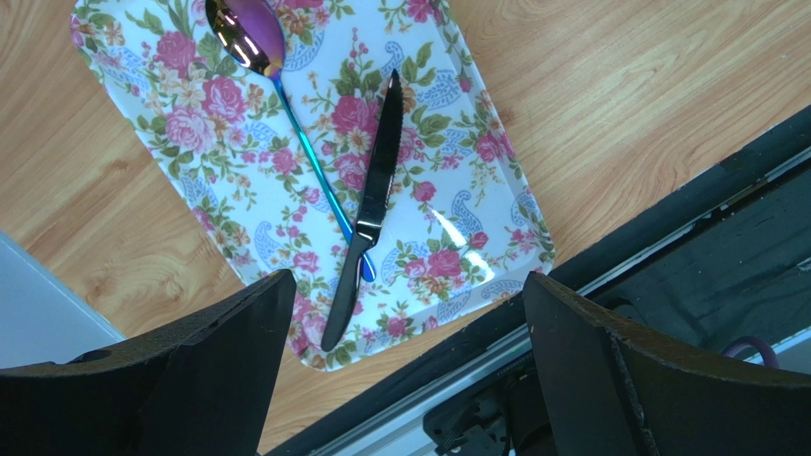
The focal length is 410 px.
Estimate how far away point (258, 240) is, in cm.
30.7
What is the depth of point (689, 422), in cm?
6.2
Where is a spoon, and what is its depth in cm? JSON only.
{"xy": [243, 19], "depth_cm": 23.1}
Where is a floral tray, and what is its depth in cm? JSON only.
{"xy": [466, 241], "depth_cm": 30.2}
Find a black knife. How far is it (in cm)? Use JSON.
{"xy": [389, 130], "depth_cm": 26.4}
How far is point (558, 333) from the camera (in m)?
0.117
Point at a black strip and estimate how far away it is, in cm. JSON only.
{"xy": [784, 141], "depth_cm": 27.6}
